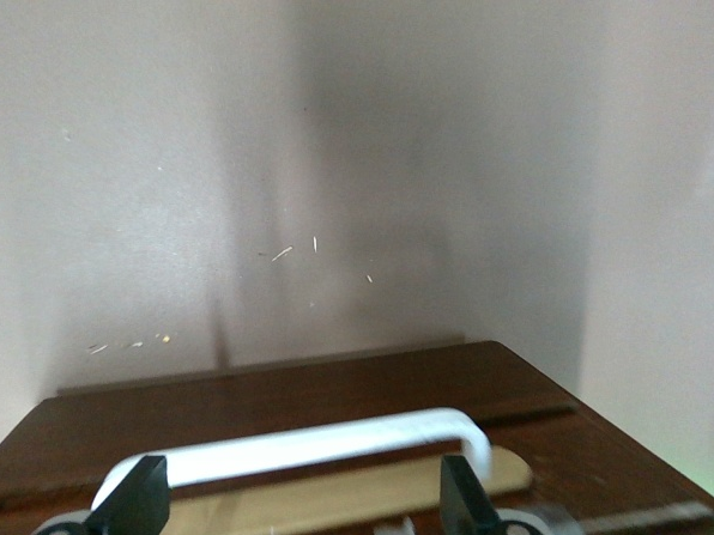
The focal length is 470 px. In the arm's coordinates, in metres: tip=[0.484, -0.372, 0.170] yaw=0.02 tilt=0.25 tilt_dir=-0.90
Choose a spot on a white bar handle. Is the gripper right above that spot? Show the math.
White bar handle: pixel (236, 457)
Spot straight below the gripper: (281, 309)
Gap right in the image: about -0.026 m
Gap up in the image: about -0.012 m
Image right, in the arm's axes = (cos(yaw), sin(yaw)) = (cos(0.02), sin(0.02)) = (1.000, 0.020)
Image up, in the arm's axes = (-sin(yaw), cos(yaw)) = (-0.020, 1.000)
Move = gap right * image right + gap up * image up = -0.026 * (1.000, 0.020) + (-0.012) * (-0.020, 1.000) = (-0.026, -0.013) m
Goal = tip + move = (0.484, -0.372) + (-0.026, -0.013) = (0.458, -0.385) m
Distance to move = sqrt((-0.026)^2 + (-0.013)^2) = 0.029 m
Lined up (within 0.02 m)? 0.029 >= 0.02, so no
